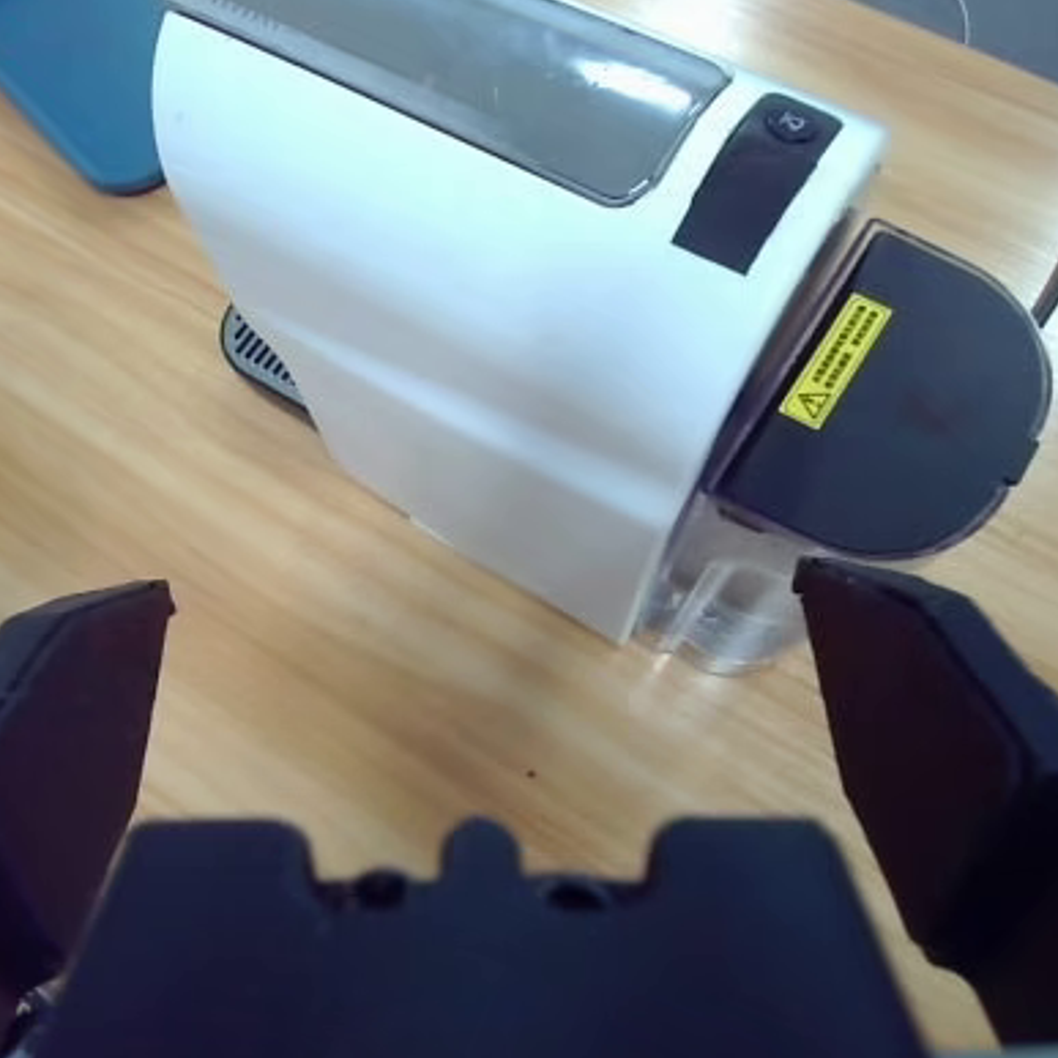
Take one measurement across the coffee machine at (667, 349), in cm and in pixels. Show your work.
Actual span ~ 26.3 cm
Edges: (157, 138), (1008, 491)
Span in the image = sqrt((1008 - 157)**2 + (491 - 138)**2) = 921 px
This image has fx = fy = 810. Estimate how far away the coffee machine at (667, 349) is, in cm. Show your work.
Depth = focal length * actual span / span in the image = 810 * 26.3 / 921 = 23.1 cm
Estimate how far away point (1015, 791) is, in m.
0.07
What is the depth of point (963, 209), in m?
0.44
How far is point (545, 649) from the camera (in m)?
0.39
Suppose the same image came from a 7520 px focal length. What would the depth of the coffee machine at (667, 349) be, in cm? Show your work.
Depth = focal length * actual span / span in the image = 7520 * 26.3 / 921 = 214.7 cm
